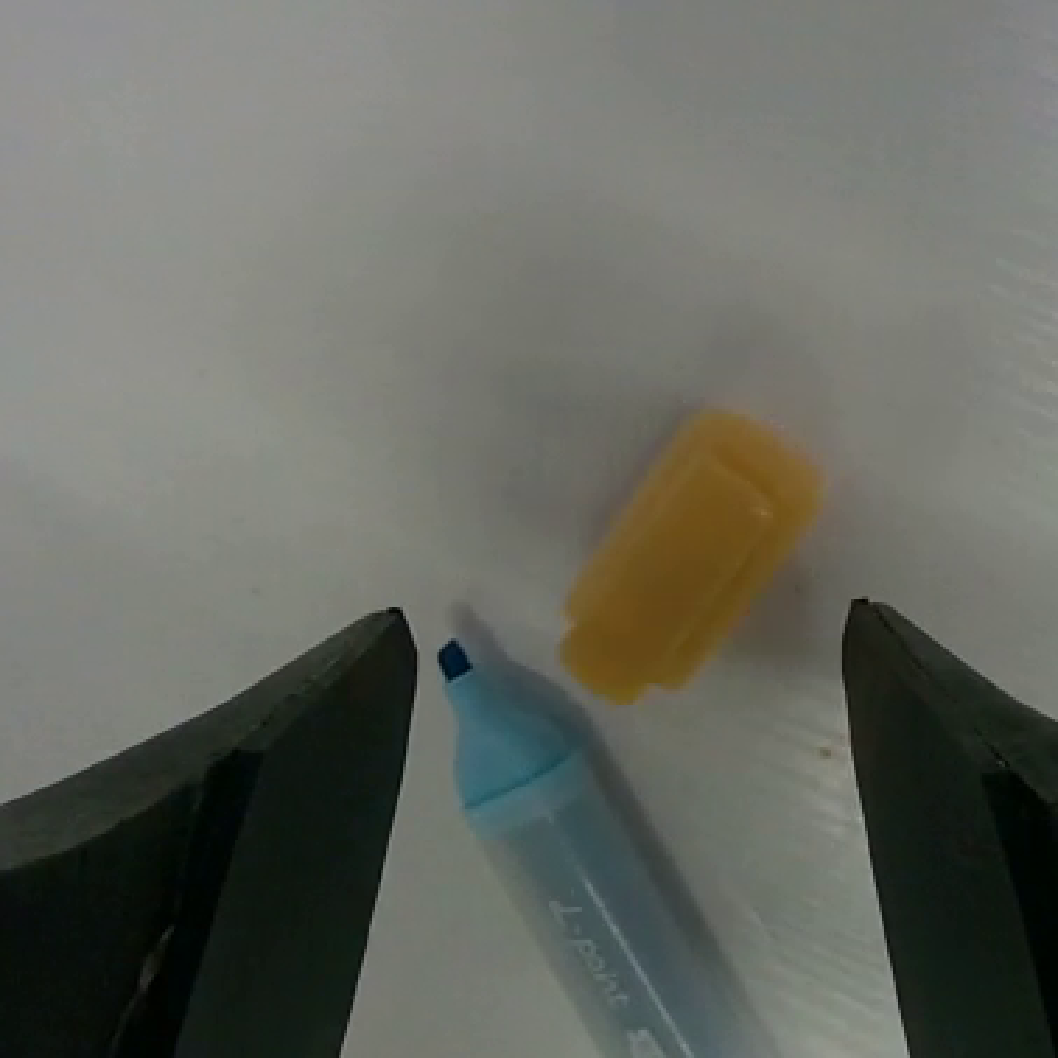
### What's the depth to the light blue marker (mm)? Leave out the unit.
183

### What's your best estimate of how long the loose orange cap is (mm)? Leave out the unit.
49

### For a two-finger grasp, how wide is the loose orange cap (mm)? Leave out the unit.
24

